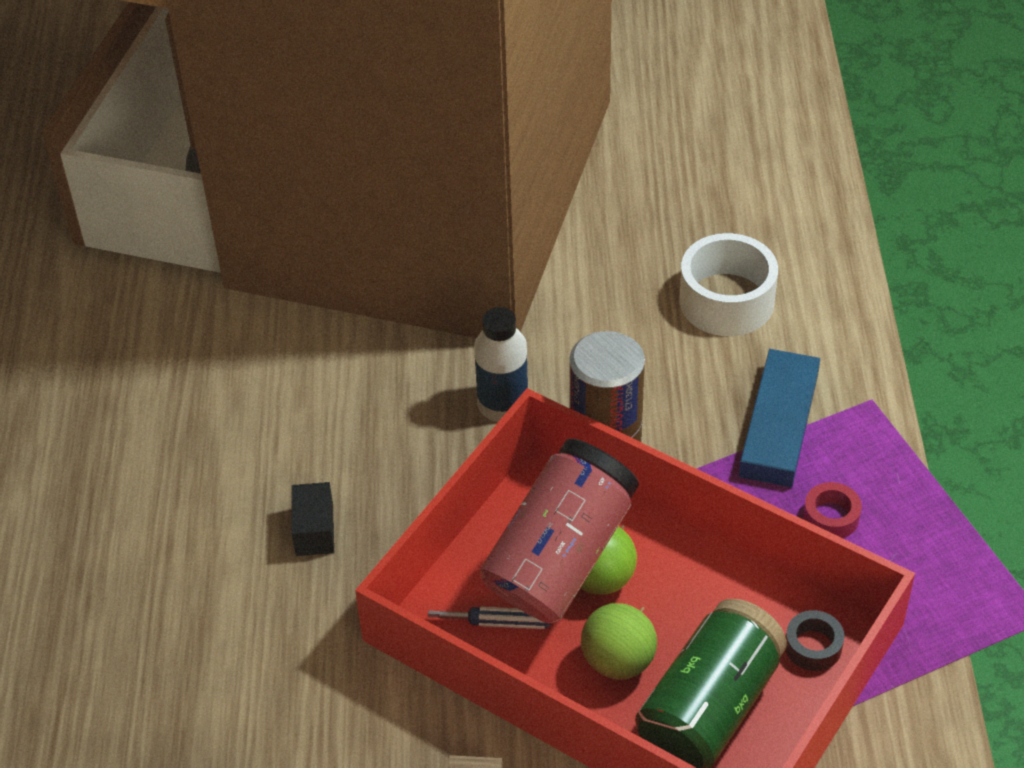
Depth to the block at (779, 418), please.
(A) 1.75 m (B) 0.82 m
A

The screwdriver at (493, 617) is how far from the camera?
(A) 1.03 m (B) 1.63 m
B

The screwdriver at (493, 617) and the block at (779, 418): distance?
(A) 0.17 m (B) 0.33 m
B

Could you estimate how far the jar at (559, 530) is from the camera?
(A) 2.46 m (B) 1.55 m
B

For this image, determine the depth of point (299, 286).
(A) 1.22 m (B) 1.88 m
B

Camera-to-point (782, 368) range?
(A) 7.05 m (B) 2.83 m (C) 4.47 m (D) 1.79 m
D

